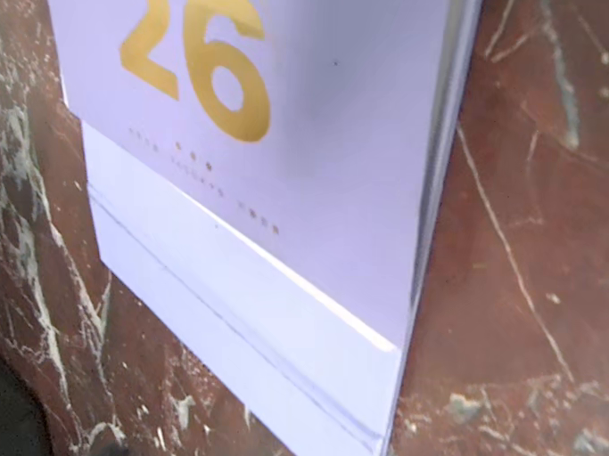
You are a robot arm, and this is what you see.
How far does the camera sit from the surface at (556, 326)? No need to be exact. 12 centimetres
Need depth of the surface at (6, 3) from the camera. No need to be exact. 27 centimetres
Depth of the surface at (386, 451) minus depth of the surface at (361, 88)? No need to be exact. 7 centimetres
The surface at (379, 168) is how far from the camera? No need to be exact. 12 centimetres
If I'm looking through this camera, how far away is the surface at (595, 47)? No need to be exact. 9 centimetres
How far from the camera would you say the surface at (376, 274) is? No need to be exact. 14 centimetres
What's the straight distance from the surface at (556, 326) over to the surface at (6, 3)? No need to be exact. 25 centimetres
